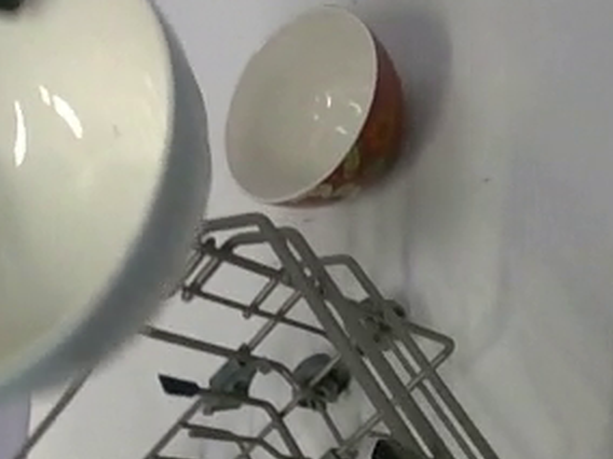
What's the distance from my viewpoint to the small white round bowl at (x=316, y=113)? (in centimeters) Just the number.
52.3
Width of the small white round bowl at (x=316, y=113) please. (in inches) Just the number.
4.5
